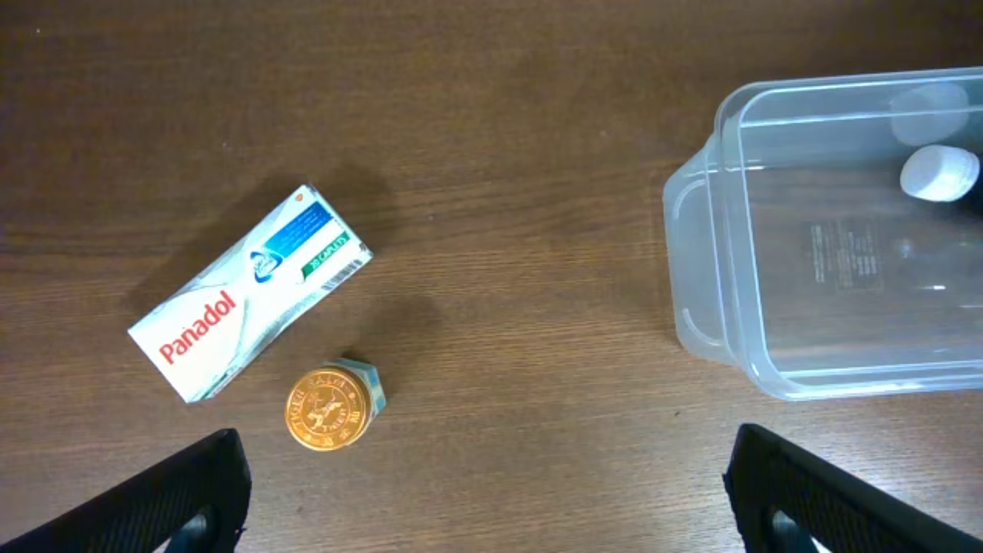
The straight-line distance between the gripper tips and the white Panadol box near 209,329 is 215 millimeters.
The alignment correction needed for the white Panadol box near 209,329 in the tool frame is 145 millimeters to the left and 63 millimeters down.
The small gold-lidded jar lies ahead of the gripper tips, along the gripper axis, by 114 millimeters.
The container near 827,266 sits 304 millimeters from the camera.
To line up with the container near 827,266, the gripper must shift right.
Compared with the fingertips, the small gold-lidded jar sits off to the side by 74 millimeters to the left.
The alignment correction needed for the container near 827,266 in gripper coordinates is 205 millimeters to the right and 55 millimeters down.
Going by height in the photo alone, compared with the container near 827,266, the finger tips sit lower.
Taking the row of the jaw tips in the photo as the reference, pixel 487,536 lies below it.
